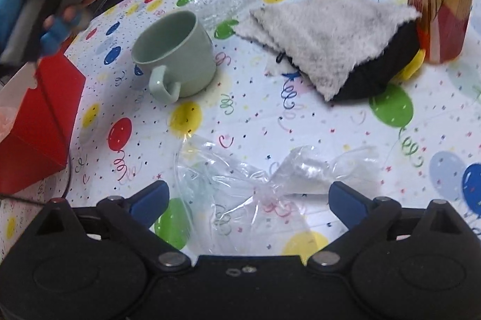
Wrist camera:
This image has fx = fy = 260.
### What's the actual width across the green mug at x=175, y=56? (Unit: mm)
82 millimetres

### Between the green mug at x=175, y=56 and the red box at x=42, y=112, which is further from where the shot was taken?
The red box

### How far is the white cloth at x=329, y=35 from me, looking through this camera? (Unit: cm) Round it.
24 centimetres

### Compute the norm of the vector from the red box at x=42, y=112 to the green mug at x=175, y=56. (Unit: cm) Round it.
25 centimetres

